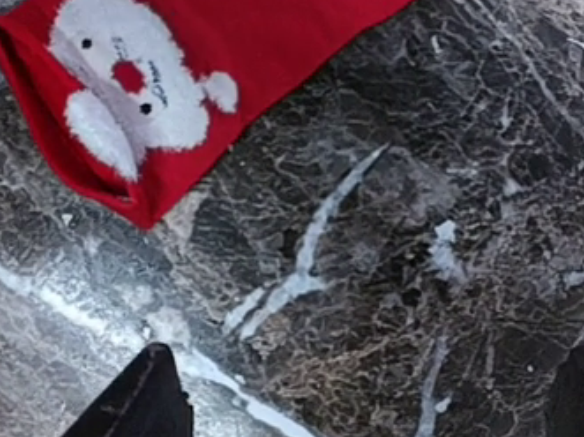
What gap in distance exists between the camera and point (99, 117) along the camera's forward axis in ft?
0.51

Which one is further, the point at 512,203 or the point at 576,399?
the point at 512,203

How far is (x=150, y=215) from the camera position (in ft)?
0.57

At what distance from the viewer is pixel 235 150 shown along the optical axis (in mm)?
178

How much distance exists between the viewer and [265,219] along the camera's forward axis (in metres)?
0.18

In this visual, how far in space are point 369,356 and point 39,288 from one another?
0.10m

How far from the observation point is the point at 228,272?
178 millimetres

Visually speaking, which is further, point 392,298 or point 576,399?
point 392,298

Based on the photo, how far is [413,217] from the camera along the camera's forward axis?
178 millimetres

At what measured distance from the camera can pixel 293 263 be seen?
0.584 feet

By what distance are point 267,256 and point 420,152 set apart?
0.06m

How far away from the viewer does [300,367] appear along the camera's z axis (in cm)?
17.8

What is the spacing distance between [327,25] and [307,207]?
0.05 meters

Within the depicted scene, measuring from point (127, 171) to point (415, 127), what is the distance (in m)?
0.09

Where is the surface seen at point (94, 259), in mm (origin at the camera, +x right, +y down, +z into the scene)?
(-60, 13, 178)

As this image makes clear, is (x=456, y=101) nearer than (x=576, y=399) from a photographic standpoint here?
No

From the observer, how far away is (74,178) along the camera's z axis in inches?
6.42

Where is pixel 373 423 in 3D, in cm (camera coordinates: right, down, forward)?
(2.4, 6.4, 17.8)

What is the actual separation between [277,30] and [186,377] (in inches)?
4.18

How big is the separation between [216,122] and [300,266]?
0.160 feet

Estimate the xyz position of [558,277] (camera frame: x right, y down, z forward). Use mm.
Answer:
(84, 20, 178)
